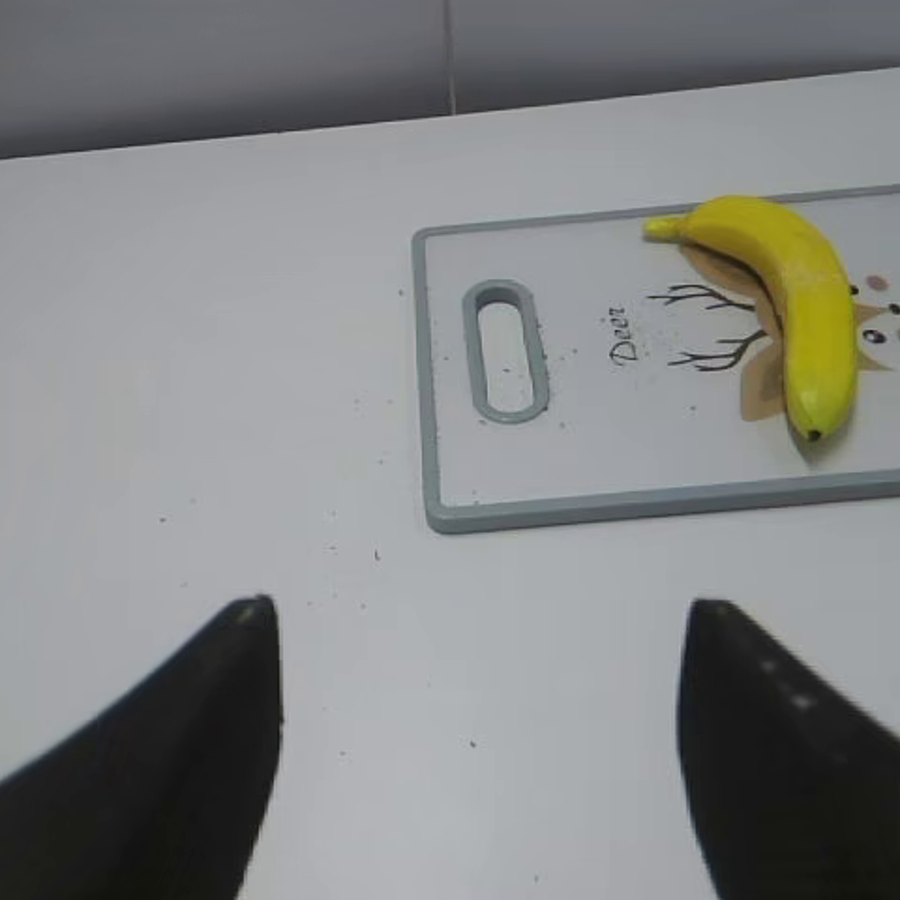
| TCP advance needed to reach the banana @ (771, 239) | 0.397m |
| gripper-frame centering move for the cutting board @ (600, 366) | right: 0.070m and down: 0.071m |
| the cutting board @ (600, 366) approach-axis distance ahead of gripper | 0.361m |
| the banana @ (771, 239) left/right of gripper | right |
